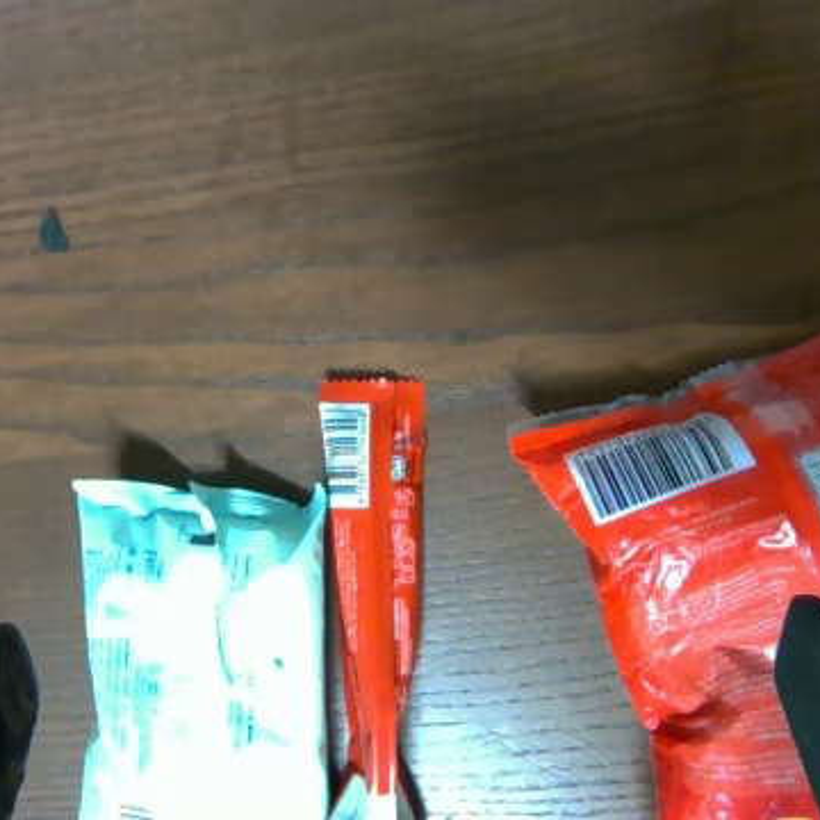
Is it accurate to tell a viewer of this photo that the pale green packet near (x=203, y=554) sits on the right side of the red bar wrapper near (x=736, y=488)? no
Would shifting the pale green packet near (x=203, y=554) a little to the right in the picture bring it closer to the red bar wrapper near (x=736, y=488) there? yes
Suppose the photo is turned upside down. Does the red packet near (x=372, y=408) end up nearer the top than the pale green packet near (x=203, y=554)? no
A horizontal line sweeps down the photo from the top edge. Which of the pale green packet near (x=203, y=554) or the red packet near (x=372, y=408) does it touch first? the red packet
